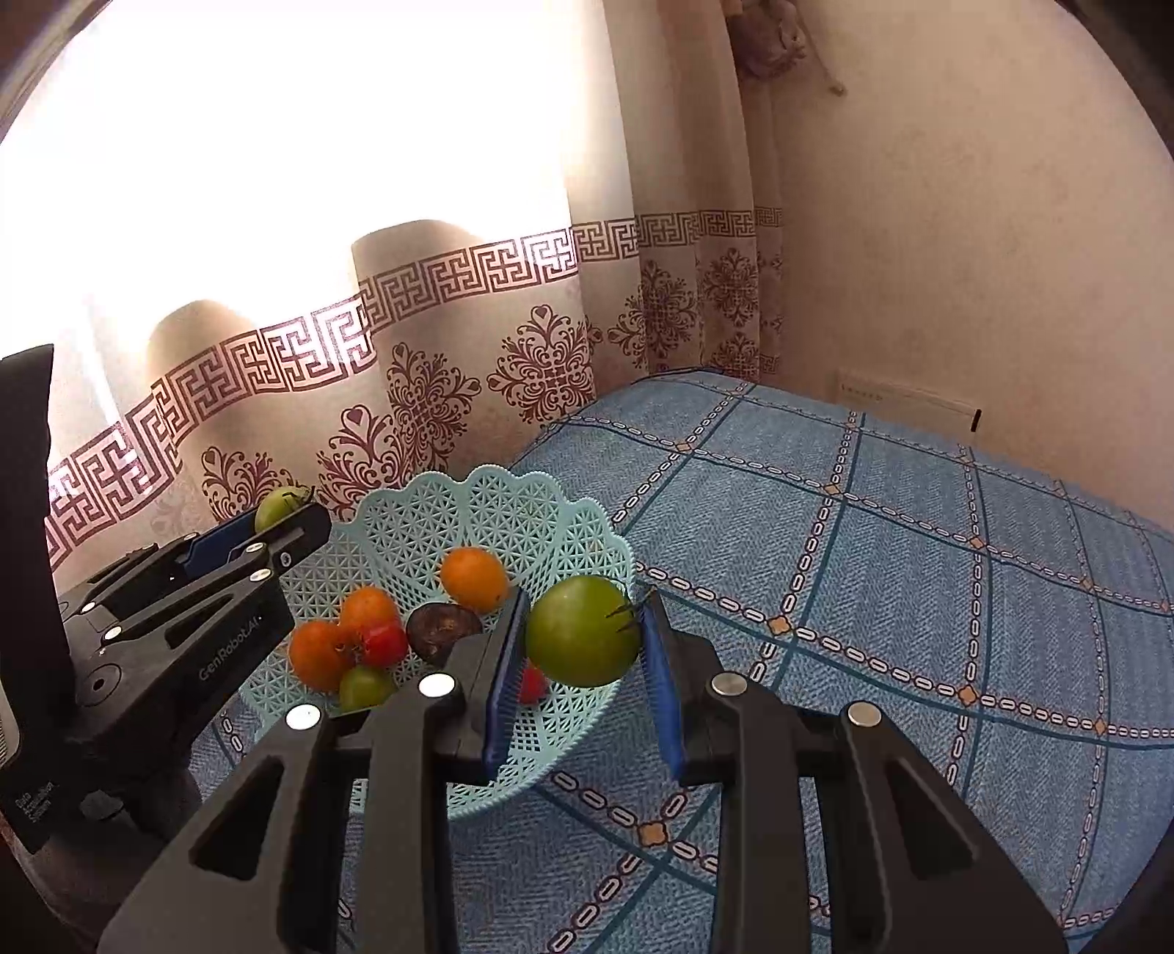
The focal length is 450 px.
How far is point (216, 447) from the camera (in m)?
0.267
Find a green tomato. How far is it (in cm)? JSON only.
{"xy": [585, 647], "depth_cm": 10.2}
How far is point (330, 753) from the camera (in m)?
0.061
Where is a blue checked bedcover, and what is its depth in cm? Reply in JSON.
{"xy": [845, 555], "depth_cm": 25.0}
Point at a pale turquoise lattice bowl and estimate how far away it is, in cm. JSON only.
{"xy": [397, 538], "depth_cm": 28.3}
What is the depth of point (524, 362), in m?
0.441
